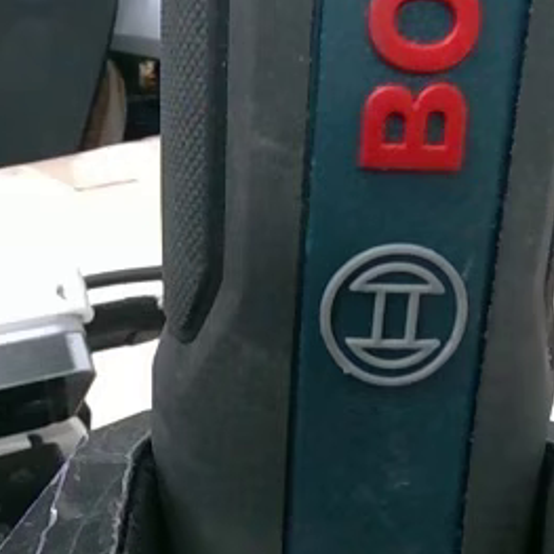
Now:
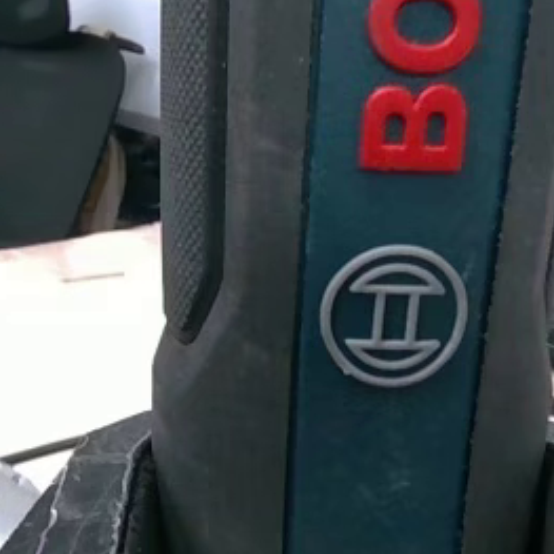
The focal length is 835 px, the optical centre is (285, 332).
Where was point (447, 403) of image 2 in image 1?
on the gripper
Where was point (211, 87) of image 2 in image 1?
on the gripper
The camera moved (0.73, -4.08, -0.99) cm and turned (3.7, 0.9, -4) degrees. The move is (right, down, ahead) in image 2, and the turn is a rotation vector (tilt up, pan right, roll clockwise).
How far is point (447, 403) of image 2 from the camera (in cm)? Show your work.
Match in image 1: it moves with the camera, so can't triangulate
Depth by eye ≈ 6.8 cm
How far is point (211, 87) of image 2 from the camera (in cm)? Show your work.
Match in image 1: it moves with the camera, so can't triangulate
Depth by eye ≈ 6.4 cm
